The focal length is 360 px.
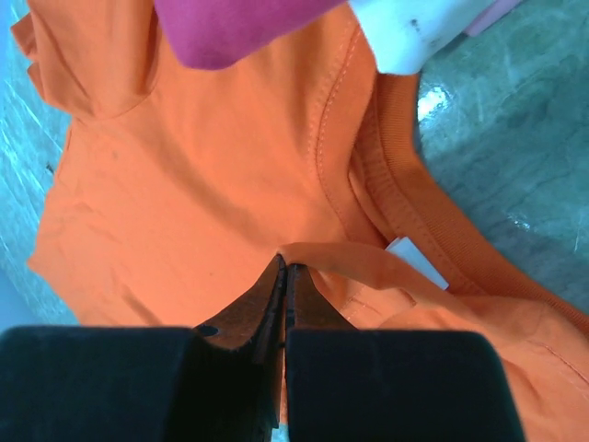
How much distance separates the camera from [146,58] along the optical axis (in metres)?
0.209

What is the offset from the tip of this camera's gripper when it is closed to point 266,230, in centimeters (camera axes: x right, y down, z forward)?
(-1.7, -1.1, 7.9)

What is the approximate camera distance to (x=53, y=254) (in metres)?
0.485

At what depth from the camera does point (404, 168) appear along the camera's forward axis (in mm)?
159

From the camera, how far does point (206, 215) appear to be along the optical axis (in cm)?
25.8

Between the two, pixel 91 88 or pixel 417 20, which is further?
pixel 91 88

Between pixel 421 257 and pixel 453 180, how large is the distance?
0.035m

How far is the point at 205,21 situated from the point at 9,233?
0.674 m

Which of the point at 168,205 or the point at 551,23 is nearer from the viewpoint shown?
the point at 551,23

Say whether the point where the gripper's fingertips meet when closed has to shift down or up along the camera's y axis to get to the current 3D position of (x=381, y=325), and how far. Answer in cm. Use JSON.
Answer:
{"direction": "down", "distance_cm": 3.7}

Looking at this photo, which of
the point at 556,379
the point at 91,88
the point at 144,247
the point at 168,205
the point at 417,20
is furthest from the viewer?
the point at 144,247

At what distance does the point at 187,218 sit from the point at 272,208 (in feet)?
0.299

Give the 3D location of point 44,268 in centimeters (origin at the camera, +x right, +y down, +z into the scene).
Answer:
(-38.4, 7.3, 53.4)

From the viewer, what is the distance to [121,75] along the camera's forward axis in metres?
0.217

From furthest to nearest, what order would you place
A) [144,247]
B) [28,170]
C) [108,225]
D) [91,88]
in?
[28,170]
[108,225]
[144,247]
[91,88]

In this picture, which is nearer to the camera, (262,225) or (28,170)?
(262,225)

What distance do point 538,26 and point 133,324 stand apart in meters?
0.461

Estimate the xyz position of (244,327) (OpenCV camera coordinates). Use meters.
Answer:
(-0.012, 0.023, 0.077)

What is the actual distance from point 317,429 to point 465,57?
14.1 centimetres

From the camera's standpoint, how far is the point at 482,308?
15.2 centimetres

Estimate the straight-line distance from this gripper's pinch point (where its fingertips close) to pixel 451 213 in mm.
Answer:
73

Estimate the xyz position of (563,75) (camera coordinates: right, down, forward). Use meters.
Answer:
(0.086, -0.047, 0.118)

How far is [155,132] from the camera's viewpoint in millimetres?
252

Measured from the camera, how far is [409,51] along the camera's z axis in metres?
0.115

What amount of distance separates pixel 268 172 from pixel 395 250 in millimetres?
87

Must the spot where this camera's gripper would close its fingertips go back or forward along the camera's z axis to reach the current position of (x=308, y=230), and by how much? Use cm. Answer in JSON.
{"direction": "forward", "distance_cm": 5.5}

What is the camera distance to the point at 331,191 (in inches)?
6.78
